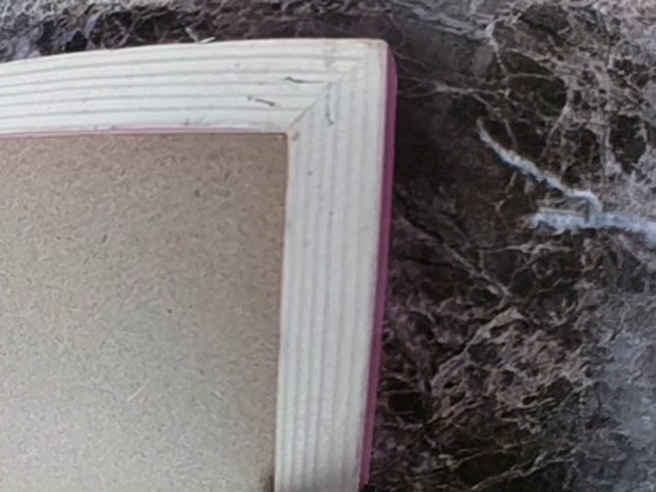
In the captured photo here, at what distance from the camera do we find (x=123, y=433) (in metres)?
0.10

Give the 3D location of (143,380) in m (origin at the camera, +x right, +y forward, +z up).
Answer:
(-0.036, 0.102, -0.026)

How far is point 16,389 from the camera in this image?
0.352 feet

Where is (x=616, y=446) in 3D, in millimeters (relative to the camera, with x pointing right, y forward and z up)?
(57, 94, -39)

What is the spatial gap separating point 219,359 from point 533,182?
65mm

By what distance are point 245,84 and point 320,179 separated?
0.76 inches

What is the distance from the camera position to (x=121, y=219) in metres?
0.10

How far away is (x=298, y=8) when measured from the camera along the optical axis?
0.319 ft

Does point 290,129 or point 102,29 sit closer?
point 290,129

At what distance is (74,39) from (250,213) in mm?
59

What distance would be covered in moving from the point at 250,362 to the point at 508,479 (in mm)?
56

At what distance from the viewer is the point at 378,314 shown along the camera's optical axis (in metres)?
0.09

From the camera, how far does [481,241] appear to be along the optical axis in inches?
3.75

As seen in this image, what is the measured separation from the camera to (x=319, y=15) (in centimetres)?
9.7

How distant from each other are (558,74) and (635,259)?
0.04 meters

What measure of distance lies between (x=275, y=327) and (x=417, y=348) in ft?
0.09

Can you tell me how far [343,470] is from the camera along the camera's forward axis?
0.09 metres

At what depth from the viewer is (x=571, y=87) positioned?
0.09 meters

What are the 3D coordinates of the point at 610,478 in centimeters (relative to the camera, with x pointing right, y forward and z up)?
(5.7, 9.4, -4.7)
